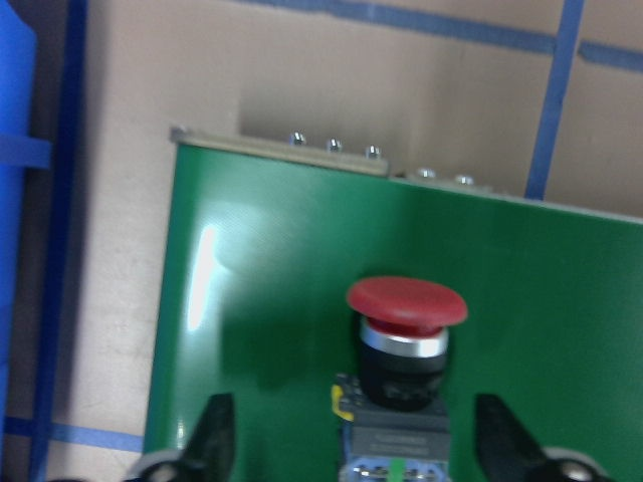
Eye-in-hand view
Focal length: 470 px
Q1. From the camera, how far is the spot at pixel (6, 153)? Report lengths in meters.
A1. About 0.203 m

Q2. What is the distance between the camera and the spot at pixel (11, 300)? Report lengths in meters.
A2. About 0.241 m

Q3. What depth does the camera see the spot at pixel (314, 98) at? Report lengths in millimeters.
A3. About 236 mm

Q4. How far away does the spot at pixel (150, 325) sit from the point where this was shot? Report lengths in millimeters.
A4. About 249 mm

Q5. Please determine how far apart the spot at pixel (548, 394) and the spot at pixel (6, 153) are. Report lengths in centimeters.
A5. About 24.9 cm

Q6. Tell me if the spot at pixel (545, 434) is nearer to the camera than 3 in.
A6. No

